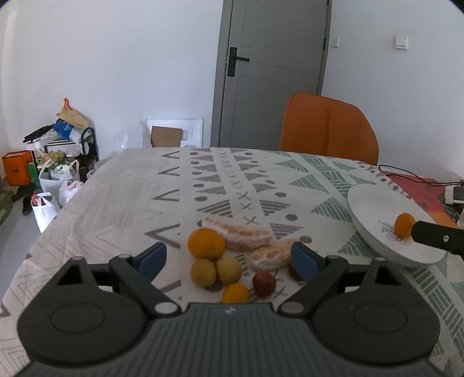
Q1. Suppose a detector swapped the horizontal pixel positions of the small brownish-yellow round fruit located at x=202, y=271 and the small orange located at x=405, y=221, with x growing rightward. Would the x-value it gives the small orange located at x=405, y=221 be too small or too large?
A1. Too small

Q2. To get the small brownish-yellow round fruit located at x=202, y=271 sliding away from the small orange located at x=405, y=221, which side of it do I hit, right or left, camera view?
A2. Right

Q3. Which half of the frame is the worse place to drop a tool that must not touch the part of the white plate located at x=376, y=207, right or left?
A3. Right

